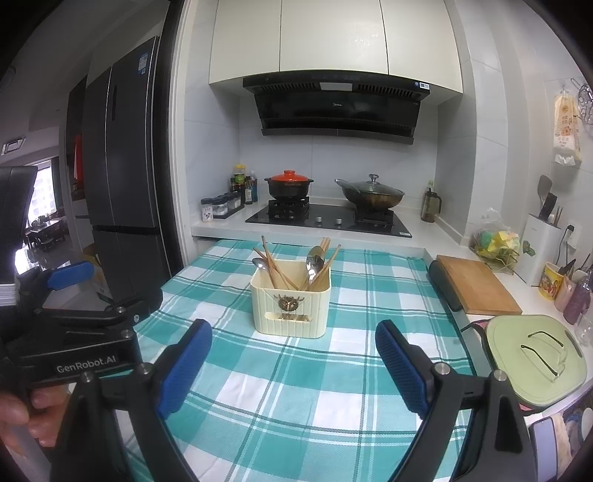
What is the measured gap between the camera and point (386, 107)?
92.1cm

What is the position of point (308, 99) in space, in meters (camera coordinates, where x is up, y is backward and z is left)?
(0.820, -0.987, -0.084)

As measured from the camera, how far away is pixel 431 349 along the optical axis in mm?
415

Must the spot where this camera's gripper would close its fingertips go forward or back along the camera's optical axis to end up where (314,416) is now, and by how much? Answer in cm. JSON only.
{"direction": "forward", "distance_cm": 17.8}

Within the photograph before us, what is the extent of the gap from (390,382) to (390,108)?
119.8cm

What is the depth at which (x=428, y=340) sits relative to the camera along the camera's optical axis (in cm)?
44.0

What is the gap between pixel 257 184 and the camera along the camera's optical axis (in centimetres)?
144.6

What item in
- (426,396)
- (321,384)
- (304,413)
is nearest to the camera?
(426,396)

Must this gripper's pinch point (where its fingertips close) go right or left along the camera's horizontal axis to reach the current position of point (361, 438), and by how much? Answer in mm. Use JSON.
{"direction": "right", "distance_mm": 106}

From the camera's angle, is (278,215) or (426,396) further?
(278,215)

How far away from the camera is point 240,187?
1324 mm

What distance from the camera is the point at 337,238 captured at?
87.3cm

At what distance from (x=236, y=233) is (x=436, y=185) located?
3.840 ft

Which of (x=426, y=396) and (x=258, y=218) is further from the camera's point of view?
(x=258, y=218)

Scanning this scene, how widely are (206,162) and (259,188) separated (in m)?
0.473

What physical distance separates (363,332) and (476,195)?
0.802 meters

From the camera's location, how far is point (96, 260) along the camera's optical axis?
1358 millimetres

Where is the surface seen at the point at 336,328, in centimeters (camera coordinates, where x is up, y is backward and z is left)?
(-16.7, -50.5, -10.2)

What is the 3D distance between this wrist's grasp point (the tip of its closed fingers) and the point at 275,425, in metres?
0.284

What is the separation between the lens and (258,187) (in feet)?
4.777

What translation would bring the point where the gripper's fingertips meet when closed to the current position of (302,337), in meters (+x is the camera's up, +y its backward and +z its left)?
(-0.142, -0.350, -0.022)

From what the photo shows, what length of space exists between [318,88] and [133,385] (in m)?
1.238

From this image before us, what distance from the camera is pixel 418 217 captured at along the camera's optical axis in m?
1.211

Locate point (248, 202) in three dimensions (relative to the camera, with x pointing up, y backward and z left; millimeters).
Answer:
(337, -1370, 273)

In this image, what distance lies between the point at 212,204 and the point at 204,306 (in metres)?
0.618

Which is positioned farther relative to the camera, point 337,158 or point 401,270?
point 337,158

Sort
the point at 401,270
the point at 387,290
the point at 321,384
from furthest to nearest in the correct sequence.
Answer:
the point at 401,270 → the point at 387,290 → the point at 321,384
